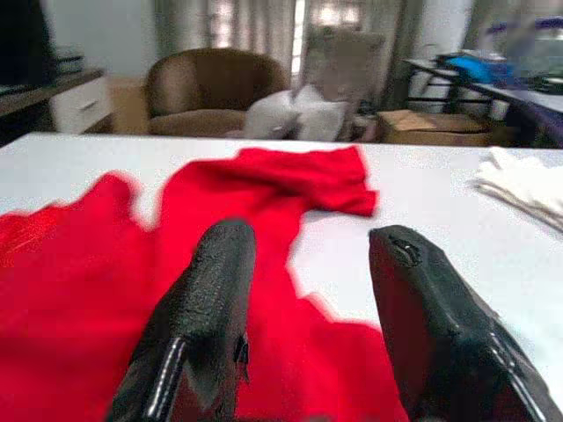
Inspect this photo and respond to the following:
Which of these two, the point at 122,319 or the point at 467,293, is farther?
the point at 122,319

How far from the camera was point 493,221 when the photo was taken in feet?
1.498

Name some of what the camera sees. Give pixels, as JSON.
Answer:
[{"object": "brown armchair", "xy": [212, 88]}]

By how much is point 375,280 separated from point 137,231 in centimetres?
24.7

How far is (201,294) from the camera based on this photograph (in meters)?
0.065

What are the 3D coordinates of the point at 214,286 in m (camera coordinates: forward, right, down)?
(0.067, -0.013, 0.014)

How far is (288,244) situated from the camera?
374mm

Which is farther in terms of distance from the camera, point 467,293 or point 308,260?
point 308,260

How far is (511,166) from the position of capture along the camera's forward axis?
0.589m

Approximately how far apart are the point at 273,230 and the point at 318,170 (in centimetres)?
12.5

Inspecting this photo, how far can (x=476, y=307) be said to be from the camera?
6.3 centimetres

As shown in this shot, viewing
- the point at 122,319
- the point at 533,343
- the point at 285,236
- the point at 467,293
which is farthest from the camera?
the point at 285,236

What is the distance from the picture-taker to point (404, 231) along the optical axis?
0.287 feet

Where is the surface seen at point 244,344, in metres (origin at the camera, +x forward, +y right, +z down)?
(0.077, -0.008, 0.029)

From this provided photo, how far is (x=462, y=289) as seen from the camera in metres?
0.066

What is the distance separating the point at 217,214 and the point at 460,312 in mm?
326

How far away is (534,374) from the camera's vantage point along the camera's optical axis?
0.189 feet

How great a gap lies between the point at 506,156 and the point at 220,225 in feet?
2.230
